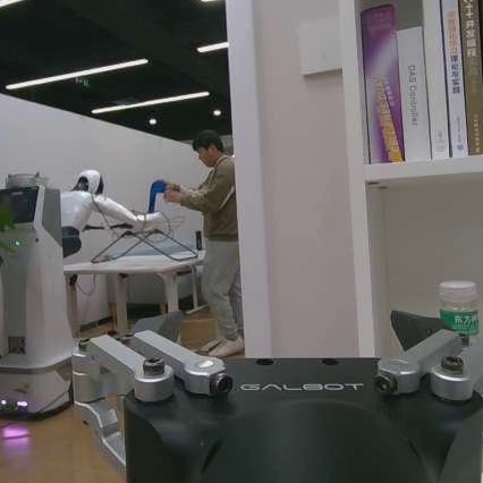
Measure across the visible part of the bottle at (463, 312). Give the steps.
Physical size ≈ 4.0 cm
Edges: (440, 312), (477, 312)
Size in pixels = 477 − 440 = 37 px
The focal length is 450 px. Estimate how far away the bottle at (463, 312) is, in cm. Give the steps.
Depth = focal length × physical size / size in pixels = 450 × 4.0 / 37 = 48.6 cm
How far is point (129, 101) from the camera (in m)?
7.219
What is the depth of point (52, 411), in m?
2.418
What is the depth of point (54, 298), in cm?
249.9
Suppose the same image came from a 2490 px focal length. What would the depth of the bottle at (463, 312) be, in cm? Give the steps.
Depth = focal length × physical size / size in pixels = 2490 × 4.0 / 37 = 269.2 cm
